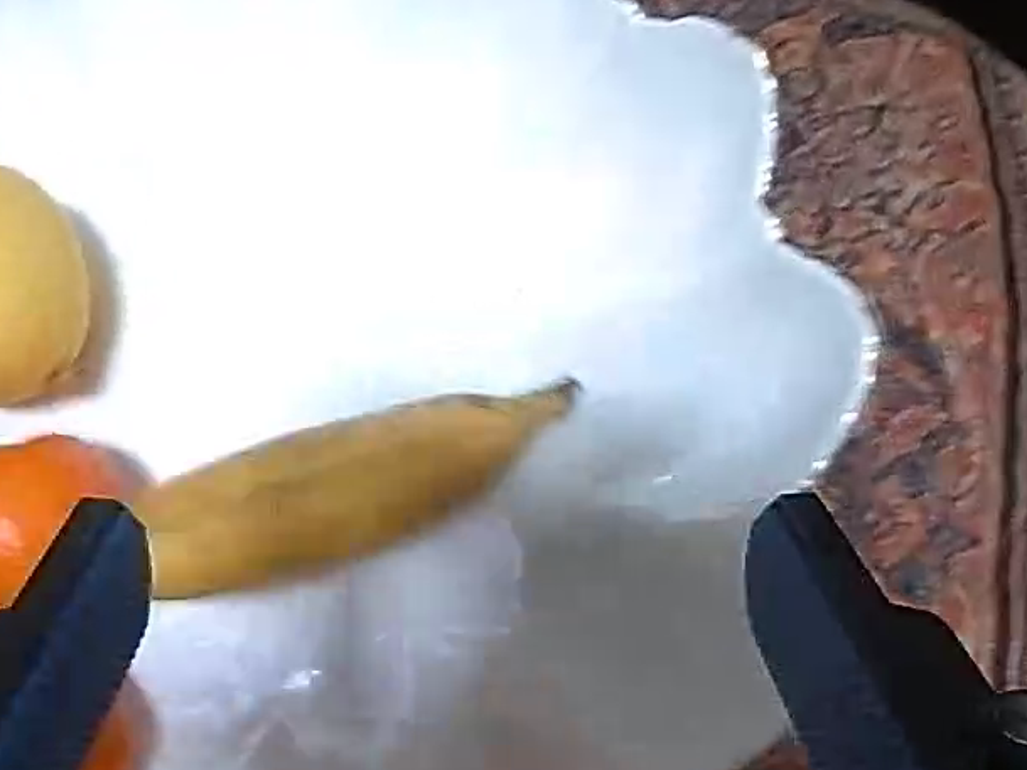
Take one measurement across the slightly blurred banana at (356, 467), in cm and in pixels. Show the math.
Physical size: about 2.8 cm
Edge pixels: (340, 422), (386, 550)
Size in pixels = sqrt((386 - 340)^2 + (550 - 422)^2) = 136 px
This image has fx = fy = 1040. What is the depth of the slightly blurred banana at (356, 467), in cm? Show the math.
Depth = focal length * physical size / size in pixels = 1040 * 2.8 / 136 = 21.4 cm
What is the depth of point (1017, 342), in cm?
24.1
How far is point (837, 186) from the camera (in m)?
0.265
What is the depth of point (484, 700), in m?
0.201
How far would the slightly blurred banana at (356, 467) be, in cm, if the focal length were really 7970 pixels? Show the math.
Depth = focal length * physical size / size in pixels = 7970 * 2.8 / 136 = 164.1 cm
